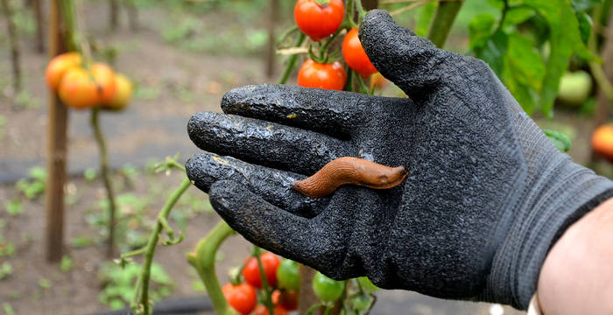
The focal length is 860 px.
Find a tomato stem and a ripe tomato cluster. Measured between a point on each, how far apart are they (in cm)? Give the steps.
Tomato stem: at (105, 178), depth: about 106.1 cm
Ripe tomato cluster: at (87, 83), depth: about 95.7 cm
Offset across the image: about 10.9 cm
Depth offset = 106.1 - 95.7 = 10.4 cm
Distance = sqrt(offset across the image^2 + depth offset^2) = sqrt(10.9^2 + 10.4^2) = 15.1 cm
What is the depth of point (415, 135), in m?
0.542
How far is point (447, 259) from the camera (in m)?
0.512
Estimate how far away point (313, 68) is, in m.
0.573
